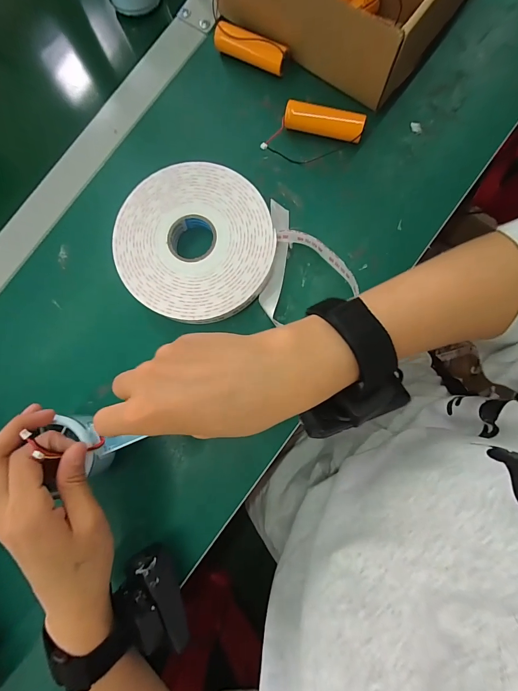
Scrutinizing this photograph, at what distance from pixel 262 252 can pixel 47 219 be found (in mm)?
229

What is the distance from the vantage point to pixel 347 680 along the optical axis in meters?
0.172

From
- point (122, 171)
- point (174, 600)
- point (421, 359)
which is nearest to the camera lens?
point (174, 600)

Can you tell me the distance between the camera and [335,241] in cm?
30.2

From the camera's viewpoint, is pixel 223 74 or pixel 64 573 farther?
pixel 223 74

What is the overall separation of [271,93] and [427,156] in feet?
0.528

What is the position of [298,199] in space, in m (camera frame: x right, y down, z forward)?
(0.037, -0.136, 0.309)

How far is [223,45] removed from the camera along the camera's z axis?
31.6 centimetres

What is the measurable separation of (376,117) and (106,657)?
1.568 feet

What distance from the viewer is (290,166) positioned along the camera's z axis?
313mm

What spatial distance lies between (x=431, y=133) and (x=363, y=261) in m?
0.139

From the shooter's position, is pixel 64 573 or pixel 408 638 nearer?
pixel 408 638

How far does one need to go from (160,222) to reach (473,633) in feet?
1.097

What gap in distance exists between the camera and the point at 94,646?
21.1cm

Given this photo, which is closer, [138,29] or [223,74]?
[223,74]

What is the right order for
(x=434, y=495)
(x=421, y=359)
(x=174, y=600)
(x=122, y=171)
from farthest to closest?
(x=421, y=359) > (x=122, y=171) > (x=174, y=600) > (x=434, y=495)

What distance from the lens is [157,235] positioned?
29.3cm

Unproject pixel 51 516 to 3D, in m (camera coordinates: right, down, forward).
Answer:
(-0.124, 0.102, 0.198)

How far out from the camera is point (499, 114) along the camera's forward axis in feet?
1.011

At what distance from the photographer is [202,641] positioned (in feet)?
2.597

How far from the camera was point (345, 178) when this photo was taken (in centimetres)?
30.9

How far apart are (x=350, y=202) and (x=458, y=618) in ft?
0.988

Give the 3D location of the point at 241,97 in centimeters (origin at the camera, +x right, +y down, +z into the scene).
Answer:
(-1.8, -24.7, 33.0)
